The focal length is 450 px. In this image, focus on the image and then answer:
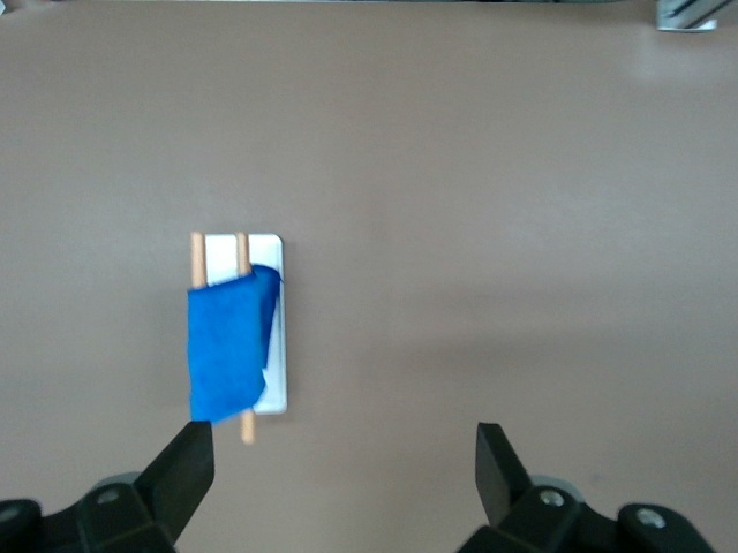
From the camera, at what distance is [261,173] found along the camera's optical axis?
60.1 centimetres

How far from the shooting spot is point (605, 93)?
629mm

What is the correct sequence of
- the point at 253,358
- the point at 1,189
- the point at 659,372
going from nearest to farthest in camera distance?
the point at 253,358, the point at 1,189, the point at 659,372

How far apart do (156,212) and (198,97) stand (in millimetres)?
164

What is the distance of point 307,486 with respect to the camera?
628 mm

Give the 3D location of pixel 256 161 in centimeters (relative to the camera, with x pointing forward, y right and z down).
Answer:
(60.0, -15.6, -16.1)

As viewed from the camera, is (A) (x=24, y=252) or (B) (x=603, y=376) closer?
(A) (x=24, y=252)

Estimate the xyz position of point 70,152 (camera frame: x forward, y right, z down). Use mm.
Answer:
(583, -397, -170)

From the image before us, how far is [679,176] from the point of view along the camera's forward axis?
64.3cm

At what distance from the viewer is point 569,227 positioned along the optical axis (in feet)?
2.08

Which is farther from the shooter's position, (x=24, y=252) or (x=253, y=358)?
(x=24, y=252)

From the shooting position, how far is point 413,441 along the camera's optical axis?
635mm

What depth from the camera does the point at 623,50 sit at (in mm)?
628

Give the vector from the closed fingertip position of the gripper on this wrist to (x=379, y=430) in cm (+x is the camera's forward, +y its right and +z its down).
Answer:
(46.6, 2.1, 14.8)

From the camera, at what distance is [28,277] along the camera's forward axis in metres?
0.59

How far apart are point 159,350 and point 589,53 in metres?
0.73

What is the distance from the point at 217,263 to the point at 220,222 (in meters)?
0.06

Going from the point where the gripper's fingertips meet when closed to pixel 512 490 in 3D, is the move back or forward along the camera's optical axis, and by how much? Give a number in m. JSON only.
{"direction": "back", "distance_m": 0.051}

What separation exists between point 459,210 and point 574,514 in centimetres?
55.0

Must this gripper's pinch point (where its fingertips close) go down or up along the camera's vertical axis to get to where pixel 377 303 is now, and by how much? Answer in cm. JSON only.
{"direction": "up", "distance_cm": 3.2}

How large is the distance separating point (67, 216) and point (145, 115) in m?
0.17

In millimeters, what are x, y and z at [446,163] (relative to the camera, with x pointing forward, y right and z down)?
(618, 103, -164)

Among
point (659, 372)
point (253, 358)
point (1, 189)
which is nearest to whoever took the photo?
point (253, 358)

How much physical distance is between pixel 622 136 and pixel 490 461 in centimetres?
65.2

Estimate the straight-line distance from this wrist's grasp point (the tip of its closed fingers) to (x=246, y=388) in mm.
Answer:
368

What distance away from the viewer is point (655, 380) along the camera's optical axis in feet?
2.15

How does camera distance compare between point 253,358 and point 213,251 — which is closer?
point 253,358
